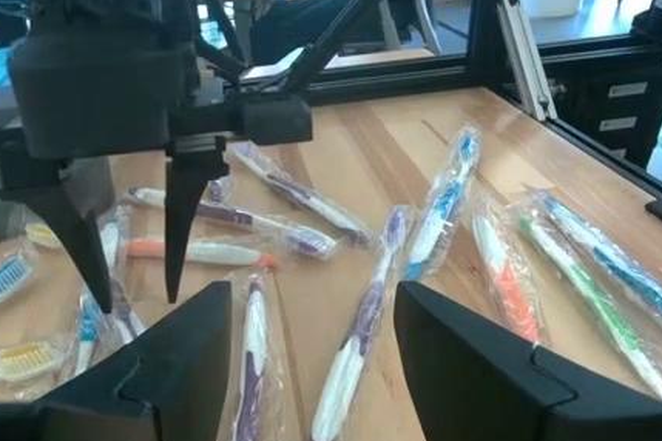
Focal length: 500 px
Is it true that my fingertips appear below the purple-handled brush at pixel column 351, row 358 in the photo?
No
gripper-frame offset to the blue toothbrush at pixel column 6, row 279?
Left by 18 centimeters / down by 9 centimeters / forward by 19 centimeters
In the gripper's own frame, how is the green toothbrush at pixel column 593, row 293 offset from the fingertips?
Right by 16 centimeters / down by 7 centimeters / forward by 14 centimeters
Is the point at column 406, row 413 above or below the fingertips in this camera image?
Below
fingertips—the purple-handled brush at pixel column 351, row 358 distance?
~15 centimeters
